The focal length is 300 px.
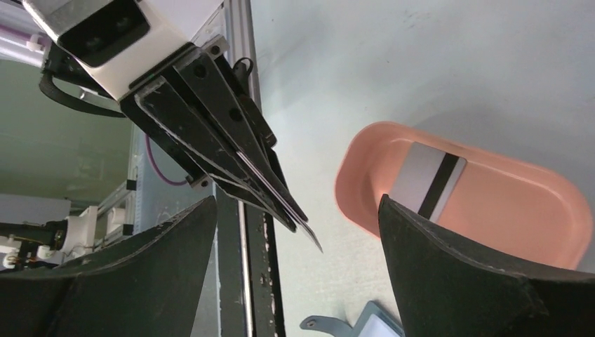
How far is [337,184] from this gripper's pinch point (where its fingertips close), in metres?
0.163

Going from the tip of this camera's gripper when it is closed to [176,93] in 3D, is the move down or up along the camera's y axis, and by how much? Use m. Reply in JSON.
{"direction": "up", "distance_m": 0.061}

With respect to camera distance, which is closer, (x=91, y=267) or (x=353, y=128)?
(x=91, y=267)

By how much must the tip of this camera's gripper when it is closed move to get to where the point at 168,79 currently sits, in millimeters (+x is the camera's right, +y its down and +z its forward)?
(-78, -71, 33)

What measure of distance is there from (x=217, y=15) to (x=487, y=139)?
2.060 feet

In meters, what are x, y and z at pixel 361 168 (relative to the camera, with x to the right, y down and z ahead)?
(0.065, 0.000, 0.321)

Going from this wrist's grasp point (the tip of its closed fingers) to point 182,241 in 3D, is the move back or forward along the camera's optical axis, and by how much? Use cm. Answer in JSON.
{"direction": "back", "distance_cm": 4.6}

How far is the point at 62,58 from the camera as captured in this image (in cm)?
20.6

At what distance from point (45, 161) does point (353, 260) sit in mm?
1896

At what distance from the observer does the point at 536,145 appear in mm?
233

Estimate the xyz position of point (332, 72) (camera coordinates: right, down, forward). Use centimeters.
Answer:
(4.3, -12.7, 39.9)

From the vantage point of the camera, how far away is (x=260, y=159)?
193 millimetres

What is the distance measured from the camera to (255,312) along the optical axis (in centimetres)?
41.3

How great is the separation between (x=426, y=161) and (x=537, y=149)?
0.085 m

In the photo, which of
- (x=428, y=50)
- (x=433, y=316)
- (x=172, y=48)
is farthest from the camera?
(x=428, y=50)

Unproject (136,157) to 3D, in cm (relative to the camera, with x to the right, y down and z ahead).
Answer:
(-47.3, -3.2, 86.9)

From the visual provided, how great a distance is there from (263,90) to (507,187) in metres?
0.375

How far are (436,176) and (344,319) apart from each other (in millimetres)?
178

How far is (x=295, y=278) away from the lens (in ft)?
1.238

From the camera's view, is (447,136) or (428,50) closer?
(447,136)

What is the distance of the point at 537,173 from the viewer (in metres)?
0.223

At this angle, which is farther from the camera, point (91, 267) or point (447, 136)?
point (447, 136)

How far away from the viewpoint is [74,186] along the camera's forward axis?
180.7 cm

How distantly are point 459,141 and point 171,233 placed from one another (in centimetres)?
26.2

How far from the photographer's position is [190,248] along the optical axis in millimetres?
112

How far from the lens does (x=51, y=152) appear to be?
1554mm

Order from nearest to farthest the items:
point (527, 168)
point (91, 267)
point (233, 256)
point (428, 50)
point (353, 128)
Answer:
1. point (91, 267)
2. point (527, 168)
3. point (428, 50)
4. point (353, 128)
5. point (233, 256)
